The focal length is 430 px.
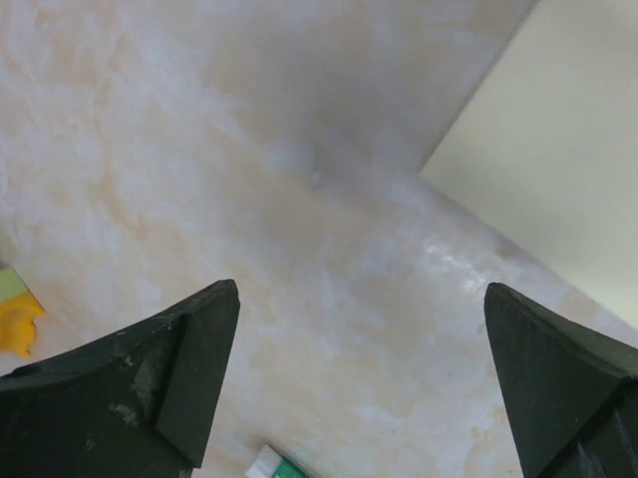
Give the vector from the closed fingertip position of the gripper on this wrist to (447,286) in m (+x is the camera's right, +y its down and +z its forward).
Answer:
(0.039, 0.000, 0.024)

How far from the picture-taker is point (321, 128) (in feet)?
0.56

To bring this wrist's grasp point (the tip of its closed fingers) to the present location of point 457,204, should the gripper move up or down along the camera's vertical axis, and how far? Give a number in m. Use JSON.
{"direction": "up", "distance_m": 0.032}

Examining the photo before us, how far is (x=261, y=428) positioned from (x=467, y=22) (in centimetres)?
23.9

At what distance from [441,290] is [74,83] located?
0.656ft

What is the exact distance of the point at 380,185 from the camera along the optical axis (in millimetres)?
169

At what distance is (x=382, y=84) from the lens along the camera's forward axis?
15.3 centimetres

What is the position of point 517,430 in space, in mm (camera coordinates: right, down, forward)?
(55, 53, 113)

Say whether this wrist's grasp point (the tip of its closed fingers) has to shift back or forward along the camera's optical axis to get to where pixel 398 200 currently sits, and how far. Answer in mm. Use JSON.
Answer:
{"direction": "forward", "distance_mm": 19}

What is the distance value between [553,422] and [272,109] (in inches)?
5.73

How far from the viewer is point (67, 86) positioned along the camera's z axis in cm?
22.2

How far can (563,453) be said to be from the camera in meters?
0.09

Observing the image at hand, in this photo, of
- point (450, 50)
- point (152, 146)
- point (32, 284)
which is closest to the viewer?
point (450, 50)

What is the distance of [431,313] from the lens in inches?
7.11

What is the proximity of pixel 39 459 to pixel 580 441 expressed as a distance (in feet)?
0.30

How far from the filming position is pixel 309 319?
0.695ft

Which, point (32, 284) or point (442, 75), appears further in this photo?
point (32, 284)

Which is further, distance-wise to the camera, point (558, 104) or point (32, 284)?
point (32, 284)

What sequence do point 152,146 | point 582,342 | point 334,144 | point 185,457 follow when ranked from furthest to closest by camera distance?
1. point 152,146
2. point 334,144
3. point 185,457
4. point 582,342

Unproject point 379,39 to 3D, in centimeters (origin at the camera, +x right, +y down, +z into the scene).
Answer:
(2.1, -7.0, 14.8)

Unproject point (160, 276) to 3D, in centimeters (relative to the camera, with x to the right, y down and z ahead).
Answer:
(-8.7, 2.1, 24.7)

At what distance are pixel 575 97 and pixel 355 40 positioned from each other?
76 mm

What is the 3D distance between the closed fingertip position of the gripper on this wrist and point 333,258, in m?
0.04

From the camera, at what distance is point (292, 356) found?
22.7 centimetres

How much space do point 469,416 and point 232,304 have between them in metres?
0.12

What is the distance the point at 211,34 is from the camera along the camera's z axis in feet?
0.58

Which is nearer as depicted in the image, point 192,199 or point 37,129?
point 192,199
